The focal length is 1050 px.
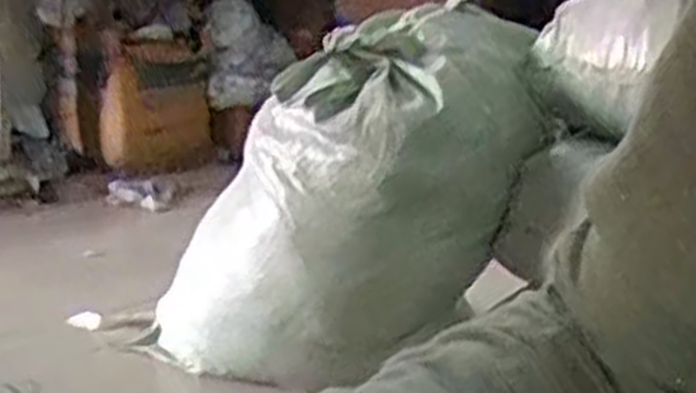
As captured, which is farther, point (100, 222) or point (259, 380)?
point (100, 222)

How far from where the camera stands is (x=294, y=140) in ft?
5.56

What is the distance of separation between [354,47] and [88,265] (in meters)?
1.05

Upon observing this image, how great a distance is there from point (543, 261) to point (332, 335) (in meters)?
0.42

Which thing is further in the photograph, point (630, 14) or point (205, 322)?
point (205, 322)

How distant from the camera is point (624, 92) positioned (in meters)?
1.61

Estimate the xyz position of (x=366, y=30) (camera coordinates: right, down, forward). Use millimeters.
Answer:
(31, -272, 1722)

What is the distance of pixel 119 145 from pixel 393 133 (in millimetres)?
1378

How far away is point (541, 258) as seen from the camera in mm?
1940

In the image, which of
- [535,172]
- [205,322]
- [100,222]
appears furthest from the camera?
[100,222]

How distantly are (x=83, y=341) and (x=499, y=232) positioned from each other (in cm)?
86.0

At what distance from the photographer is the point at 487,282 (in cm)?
190.4

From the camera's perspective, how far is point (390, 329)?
6.112 ft

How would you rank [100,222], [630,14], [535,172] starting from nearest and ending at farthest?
[630,14] → [535,172] → [100,222]

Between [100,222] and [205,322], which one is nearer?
[205,322]

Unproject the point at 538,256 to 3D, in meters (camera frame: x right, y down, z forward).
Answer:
(0.352, 0.111, 1.936)

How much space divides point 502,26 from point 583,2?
0.15 metres

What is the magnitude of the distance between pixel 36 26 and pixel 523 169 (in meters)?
1.42

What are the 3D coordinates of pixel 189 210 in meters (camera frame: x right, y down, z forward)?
(-0.410, 0.035, 2.713)

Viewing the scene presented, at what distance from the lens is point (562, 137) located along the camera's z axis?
182.5cm

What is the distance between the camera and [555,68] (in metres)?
1.73

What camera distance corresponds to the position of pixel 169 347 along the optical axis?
208.5 centimetres

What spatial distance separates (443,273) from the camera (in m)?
1.85
